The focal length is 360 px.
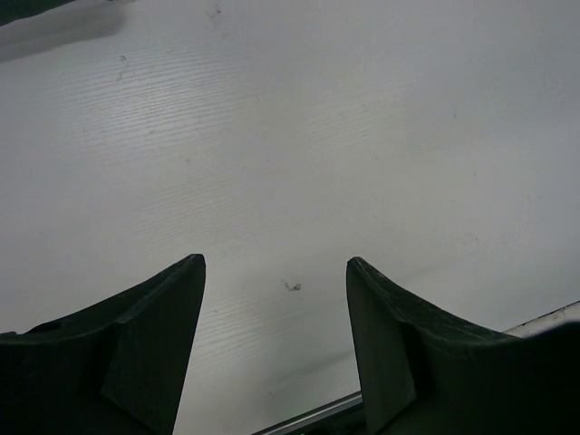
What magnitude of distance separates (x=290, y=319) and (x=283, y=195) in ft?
0.42

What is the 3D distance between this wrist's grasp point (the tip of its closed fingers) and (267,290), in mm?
214

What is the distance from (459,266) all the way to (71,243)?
0.40 m

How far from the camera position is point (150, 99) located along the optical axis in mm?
318

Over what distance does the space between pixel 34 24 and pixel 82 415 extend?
351mm

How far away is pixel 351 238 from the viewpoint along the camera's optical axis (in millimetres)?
368

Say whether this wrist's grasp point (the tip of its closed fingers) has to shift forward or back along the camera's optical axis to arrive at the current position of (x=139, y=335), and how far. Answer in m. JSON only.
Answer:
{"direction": "back", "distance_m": 0.064}

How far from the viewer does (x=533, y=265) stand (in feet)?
1.36

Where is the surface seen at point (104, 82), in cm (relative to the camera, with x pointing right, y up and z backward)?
(-16.0, 12.4, -30.9)

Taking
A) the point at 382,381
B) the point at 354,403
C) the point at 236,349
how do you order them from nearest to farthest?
the point at 382,381 < the point at 236,349 < the point at 354,403

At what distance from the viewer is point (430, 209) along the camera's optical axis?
38.2cm

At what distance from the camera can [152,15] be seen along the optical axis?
0.31m

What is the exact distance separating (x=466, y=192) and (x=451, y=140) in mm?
59

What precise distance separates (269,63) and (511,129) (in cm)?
27.7

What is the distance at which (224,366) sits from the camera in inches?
14.05

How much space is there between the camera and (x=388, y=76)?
358 millimetres

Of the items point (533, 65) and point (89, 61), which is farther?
point (533, 65)

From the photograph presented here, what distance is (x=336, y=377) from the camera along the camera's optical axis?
382mm

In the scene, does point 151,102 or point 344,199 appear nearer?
point 151,102

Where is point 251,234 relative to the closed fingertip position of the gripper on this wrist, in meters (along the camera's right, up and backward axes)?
(-0.028, 0.006, -0.199)

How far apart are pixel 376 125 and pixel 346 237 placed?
11.9 cm

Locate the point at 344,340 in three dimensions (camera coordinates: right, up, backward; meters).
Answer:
(0.063, -0.126, -0.379)

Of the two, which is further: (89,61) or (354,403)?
(354,403)

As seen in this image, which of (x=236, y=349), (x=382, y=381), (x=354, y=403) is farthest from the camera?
(x=354, y=403)

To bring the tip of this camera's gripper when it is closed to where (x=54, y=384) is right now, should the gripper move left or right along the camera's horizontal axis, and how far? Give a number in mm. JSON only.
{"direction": "left", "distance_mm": 32}

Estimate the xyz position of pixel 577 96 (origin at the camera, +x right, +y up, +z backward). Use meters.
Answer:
(0.336, 0.146, -0.403)

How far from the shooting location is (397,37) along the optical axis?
0.36m
